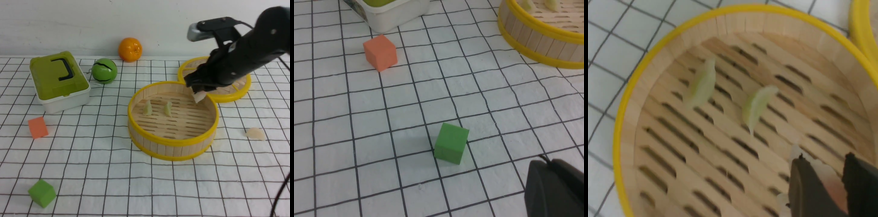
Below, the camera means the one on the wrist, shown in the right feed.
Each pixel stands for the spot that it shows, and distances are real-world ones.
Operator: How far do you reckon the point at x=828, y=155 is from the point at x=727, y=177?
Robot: 88mm
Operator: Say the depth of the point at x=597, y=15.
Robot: 314mm
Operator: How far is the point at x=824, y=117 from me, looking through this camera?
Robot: 248mm
